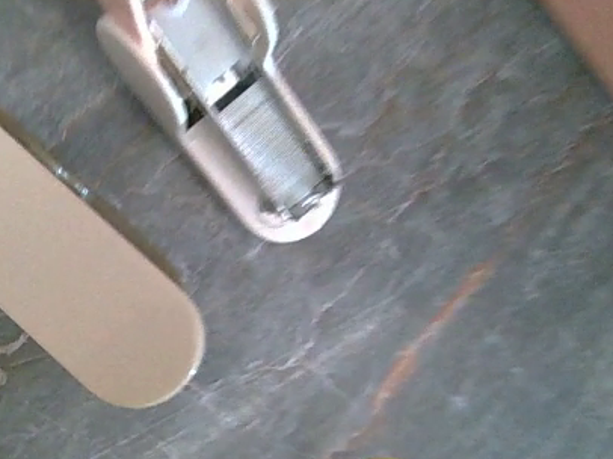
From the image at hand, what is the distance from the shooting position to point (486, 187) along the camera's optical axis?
17.6 centimetres

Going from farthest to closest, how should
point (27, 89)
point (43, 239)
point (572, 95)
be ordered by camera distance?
point (572, 95)
point (27, 89)
point (43, 239)

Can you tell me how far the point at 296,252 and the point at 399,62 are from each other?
5.5 cm

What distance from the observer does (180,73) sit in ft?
0.381

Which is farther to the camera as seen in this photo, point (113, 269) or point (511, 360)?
point (511, 360)

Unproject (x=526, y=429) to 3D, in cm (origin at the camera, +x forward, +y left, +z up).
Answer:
(19.5, -6.9, -6.4)

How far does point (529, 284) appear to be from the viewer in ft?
0.613

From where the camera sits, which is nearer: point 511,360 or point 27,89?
point 27,89

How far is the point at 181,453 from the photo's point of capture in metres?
0.148

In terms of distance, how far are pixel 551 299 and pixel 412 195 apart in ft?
0.201

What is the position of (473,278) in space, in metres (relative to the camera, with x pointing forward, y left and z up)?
(0.178, -0.047, -0.014)

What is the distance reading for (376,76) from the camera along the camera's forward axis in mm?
157

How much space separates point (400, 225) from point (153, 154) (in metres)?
0.070

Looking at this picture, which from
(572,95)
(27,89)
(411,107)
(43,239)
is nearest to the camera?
(43,239)

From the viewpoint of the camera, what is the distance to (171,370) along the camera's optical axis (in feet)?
0.308

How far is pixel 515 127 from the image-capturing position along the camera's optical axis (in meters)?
0.177

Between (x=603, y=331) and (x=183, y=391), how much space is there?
138 millimetres

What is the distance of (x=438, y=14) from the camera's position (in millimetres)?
162

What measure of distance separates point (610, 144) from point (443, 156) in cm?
5.9

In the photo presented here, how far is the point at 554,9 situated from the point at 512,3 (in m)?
0.011

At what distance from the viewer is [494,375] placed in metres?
0.186

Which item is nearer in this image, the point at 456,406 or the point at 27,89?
the point at 27,89

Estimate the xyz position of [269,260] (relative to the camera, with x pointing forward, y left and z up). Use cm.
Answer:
(15.1, 1.0, -0.8)
